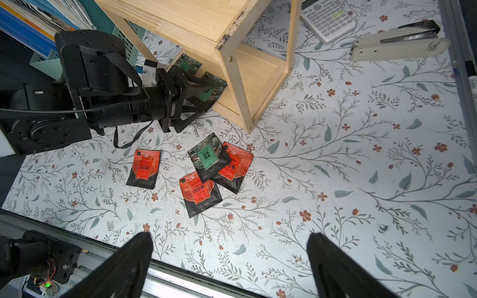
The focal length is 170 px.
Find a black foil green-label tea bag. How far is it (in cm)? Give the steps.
Pixel: (209, 157)
Endpoints: (198, 143), (218, 172)
Apparent span = sqrt((218 - 198)^2 + (172 - 143)^2) = 35 px
Real span ≈ 8.6 cm
Distance from the camera = focal length * real span / apparent span = 170 * 8.6 / 35 = 41.8 cm
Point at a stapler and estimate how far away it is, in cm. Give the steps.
Pixel: (413, 40)
Endpoints: (396, 29), (402, 58)
Apparent span = sqrt((402 - 396)^2 + (58 - 29)^2) = 30 px
Real span ≈ 5.8 cm
Distance from the camera = focal length * real span / apparent span = 170 * 5.8 / 30 = 32.9 cm
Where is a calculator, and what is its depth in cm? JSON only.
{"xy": [323, 16], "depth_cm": 41.4}
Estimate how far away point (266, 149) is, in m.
0.365
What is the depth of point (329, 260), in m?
0.081
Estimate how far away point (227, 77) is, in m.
0.204
